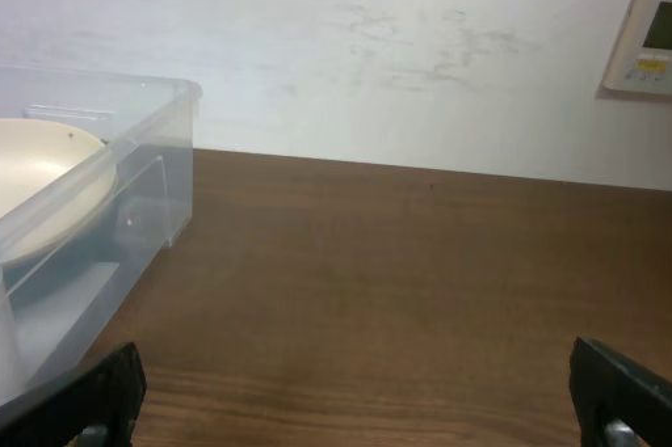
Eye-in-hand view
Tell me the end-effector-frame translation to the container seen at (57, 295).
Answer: Left by 0.167 metres / down by 0.074 metres / forward by 0.126 metres
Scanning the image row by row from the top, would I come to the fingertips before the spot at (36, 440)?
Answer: Yes
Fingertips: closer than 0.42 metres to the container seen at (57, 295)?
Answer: Yes
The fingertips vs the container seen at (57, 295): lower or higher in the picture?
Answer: Lower
